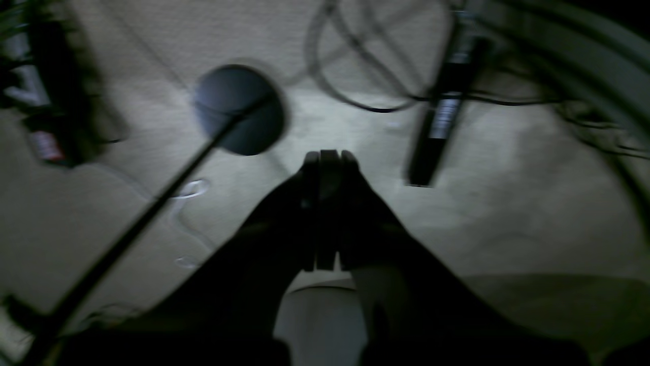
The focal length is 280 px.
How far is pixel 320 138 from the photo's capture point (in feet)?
3.248

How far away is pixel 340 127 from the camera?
95.2 cm

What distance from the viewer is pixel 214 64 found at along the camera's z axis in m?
0.879

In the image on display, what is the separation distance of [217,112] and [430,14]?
733 mm

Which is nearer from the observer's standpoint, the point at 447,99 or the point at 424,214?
the point at 447,99

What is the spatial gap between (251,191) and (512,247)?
1.134 m

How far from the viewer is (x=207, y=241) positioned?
1.326m

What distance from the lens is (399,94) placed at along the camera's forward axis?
2.777 ft

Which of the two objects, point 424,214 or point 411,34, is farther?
point 424,214

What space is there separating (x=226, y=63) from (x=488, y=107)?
32.33 inches

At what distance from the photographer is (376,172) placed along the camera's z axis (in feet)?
3.385

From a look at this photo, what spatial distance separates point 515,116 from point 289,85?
704 millimetres

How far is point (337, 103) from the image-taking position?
2.945 feet

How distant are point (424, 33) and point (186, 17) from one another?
0.681 m

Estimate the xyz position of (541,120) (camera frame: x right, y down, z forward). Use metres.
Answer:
(0.636, -0.198, 0.827)

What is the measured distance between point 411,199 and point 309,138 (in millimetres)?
456

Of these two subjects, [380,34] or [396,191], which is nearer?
[380,34]

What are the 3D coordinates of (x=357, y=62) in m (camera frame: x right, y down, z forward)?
(0.080, -0.361, 0.808)

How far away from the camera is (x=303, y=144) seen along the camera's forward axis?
1017mm

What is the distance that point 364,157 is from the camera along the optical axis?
1002mm

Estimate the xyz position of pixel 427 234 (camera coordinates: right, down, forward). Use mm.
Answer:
(412, 206, 1175)
